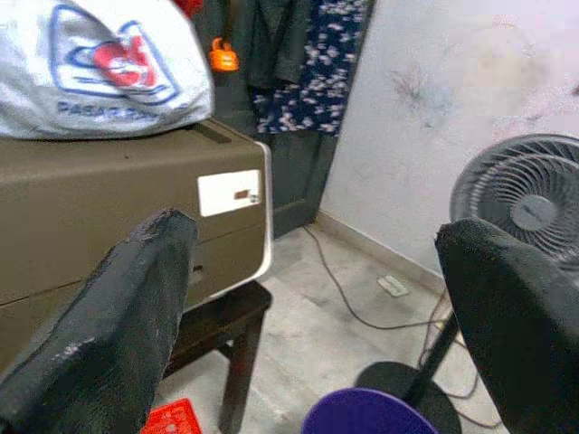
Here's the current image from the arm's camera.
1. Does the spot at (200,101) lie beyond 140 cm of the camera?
No
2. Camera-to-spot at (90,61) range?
~44.4 cm
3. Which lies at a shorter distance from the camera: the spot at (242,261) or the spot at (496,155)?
The spot at (242,261)
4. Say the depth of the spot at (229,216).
~50.2 cm
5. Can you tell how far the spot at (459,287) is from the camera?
~9.1 cm
